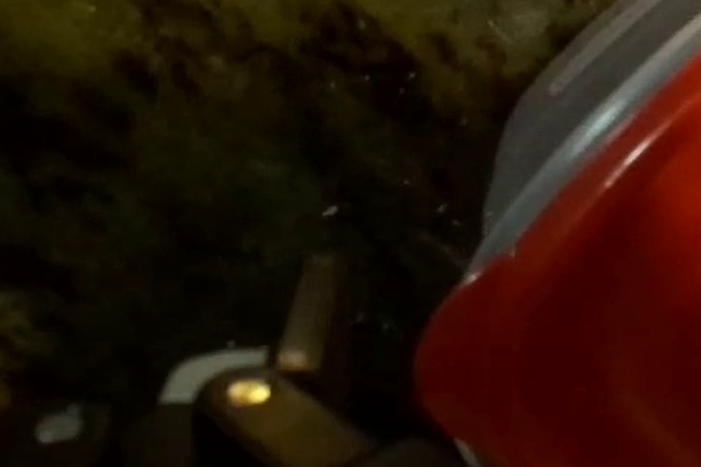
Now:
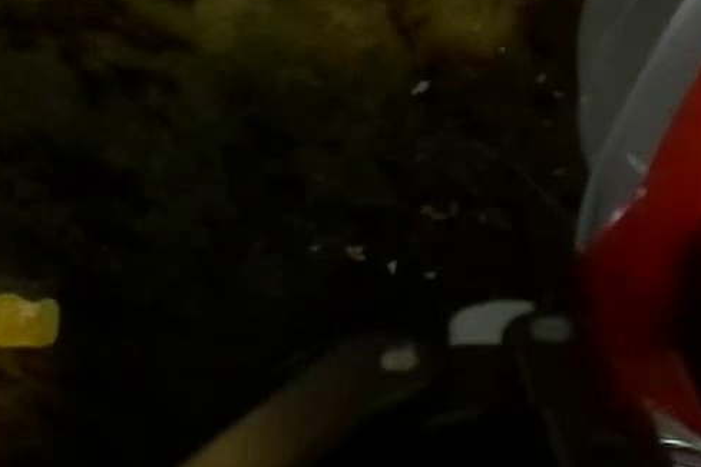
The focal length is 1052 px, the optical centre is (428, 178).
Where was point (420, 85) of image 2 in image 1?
[330, 209]
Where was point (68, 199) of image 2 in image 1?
[9, 288]
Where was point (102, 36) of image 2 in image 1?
[47, 153]
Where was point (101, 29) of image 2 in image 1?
[46, 147]
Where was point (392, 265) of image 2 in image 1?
hidden
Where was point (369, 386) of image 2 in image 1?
on the gripper
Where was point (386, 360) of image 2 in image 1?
on the gripper
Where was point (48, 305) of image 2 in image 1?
out of view
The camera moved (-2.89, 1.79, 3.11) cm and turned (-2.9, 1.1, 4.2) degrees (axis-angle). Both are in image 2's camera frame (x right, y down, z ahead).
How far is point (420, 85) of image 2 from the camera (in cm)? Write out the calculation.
Same point in image 1: (330, 209)
Lens distortion: small
Without the rotation = (330, 209) rotated by (2.9, -1.1, -4.2) degrees = (310, 164)
Shift in x = 310 − 420 = -110 px
Pixels from centre = 310 − 428 = -118 px
Depth = (focal length × move right − pixels from centre × move ahead) ÷ shift = (1052 × (-2.89) − (-118) × 3.11) ÷ (-110) = (-3040.28 − (-366.98)) ÷ (-110) = -2673.3 ÷ (-110) = 24.3 cm
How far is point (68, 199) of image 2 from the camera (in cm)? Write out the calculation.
Same point in image 1: (9, 288)
Lens distortion: small
Without the rotation = (9, 288) rotated by (2.9, -1.1, -4.2) degrees = (-5, 266)
Shift in x = -5 − 68 = -73 px
Pixels from centre = -5 − 428 = -433 px
Depth = (focal length × move right − pixels from centre × move ahead) ÷ shift = (1052 × (-2.89) − (-433) × 3.11) ÷ (-73) = (-3040.28 − (-1346.63)) ÷ (-73) = -1693.65 ÷ (-73) = 23.2 cm
